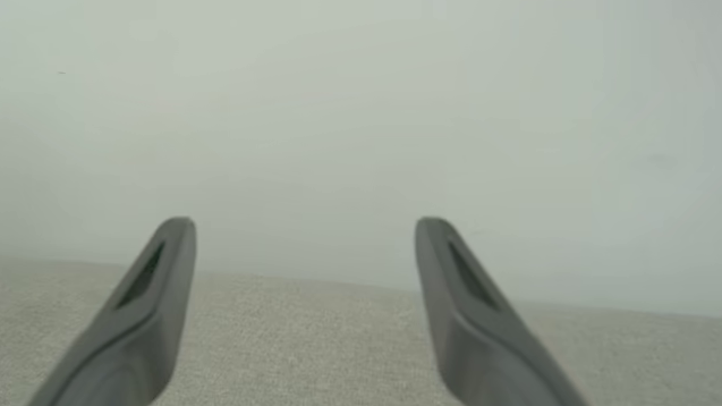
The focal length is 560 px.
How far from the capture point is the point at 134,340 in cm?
7.6

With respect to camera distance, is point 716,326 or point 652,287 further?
point 652,287

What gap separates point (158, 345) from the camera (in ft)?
0.262

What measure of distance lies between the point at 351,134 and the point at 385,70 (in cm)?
7.6

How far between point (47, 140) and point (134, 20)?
20.4 centimetres

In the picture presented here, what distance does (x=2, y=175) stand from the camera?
27.27 inches

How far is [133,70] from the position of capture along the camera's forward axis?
1.997 feet

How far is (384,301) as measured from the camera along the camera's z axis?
45.5 cm

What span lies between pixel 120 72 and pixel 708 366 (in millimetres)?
610

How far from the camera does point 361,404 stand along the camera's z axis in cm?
32.8

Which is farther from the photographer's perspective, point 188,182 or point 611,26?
point 188,182

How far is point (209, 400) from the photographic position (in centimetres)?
32.7

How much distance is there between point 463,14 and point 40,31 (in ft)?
1.565

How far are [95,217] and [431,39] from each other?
1.553 feet

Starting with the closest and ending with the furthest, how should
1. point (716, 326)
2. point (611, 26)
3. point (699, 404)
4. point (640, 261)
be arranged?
point (699, 404), point (716, 326), point (611, 26), point (640, 261)

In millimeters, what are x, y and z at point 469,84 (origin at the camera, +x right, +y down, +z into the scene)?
(106, -118, 560)

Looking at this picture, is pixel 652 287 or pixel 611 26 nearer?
pixel 611 26

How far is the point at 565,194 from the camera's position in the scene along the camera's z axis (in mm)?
587

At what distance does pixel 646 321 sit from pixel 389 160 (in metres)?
0.281

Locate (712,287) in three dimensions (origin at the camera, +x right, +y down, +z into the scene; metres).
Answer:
(0.359, 0.086, 0.601)

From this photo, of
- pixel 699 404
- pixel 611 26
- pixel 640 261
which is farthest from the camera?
pixel 640 261

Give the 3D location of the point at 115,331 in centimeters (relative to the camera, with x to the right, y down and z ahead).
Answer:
(-3.5, 1.8, 7.6)

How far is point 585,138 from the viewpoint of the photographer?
22.22 inches
